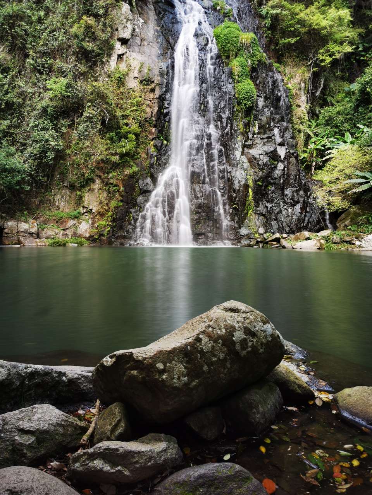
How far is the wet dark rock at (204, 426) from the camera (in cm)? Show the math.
Edge pixels: (185, 423), (224, 424)
Physical size: about 28.4 cm
Apparent size = sqrt((224 - 185)^2 + (424 - 423)^2) = 39 px
Focal length: about 300 px
Distance from the camera = focal length * physical size / apparent size = 300 * 28.4 / 39 = 218.5 cm
